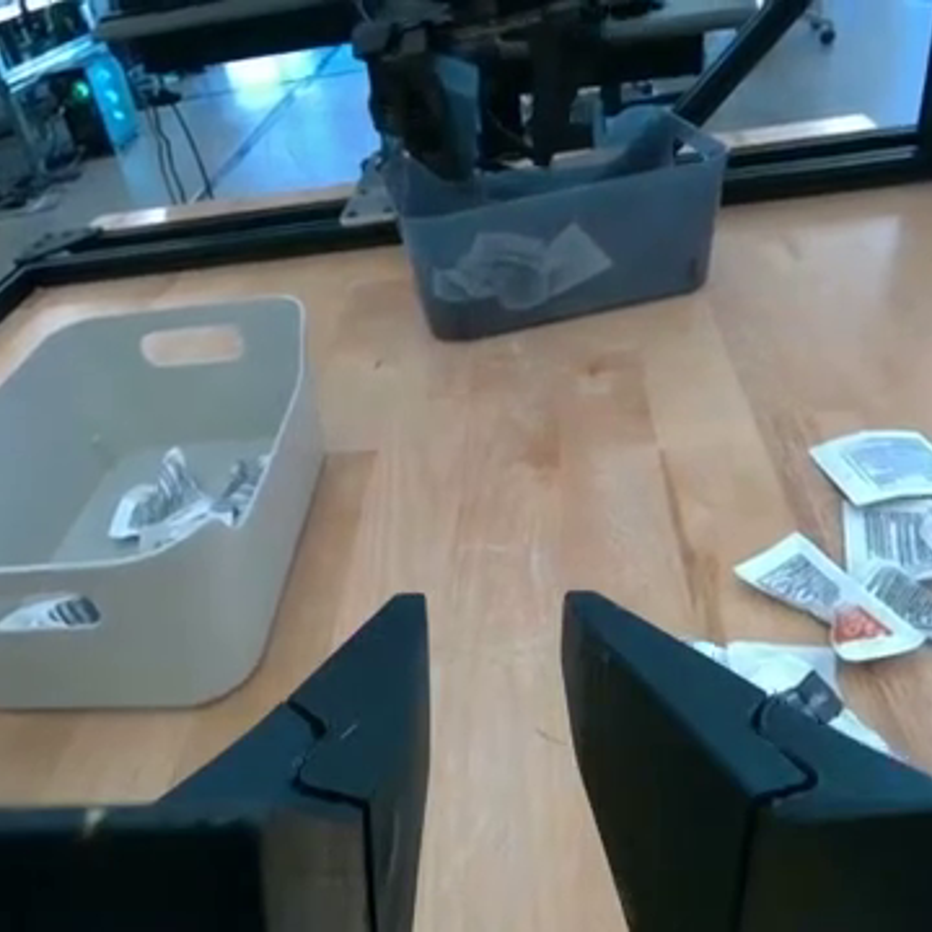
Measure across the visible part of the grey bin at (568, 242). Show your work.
True size ~ 18.1 cm
Opposite edges: (410, 253), (717, 192)
Size in the image = sqrt((717 - 410)**2 + (253 - 192)**2) = 313 px
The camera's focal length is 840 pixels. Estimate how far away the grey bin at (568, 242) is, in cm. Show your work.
Distance = focal length * true size / size in the image = 840 * 18.1 / 313 = 48.6 cm
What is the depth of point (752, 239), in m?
0.57
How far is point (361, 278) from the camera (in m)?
0.62
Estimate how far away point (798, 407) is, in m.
0.41
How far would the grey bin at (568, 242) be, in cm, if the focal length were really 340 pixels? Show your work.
Distance = focal length * true size / size in the image = 340 * 18.1 / 313 = 19.7 cm
